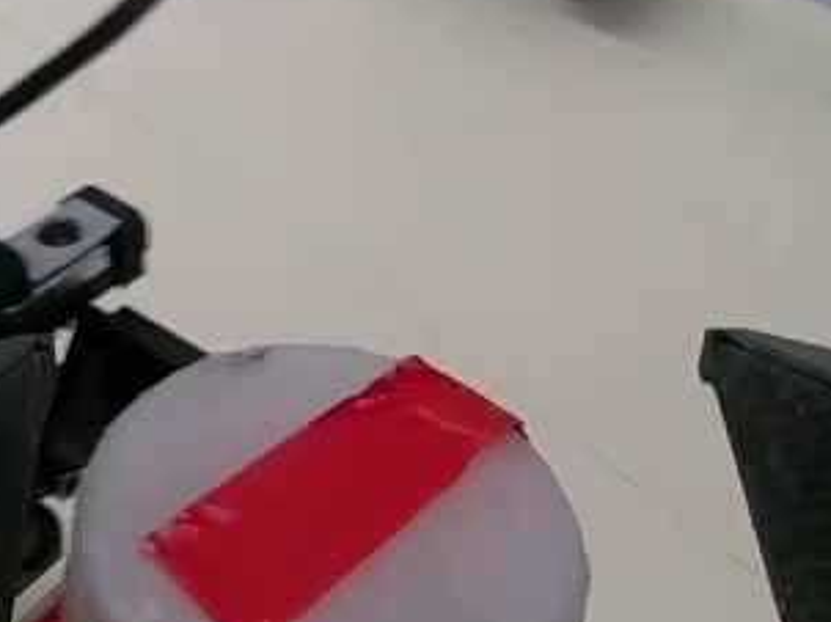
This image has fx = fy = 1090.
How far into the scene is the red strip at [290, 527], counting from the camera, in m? 0.091m
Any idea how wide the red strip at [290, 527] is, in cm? 1.3cm
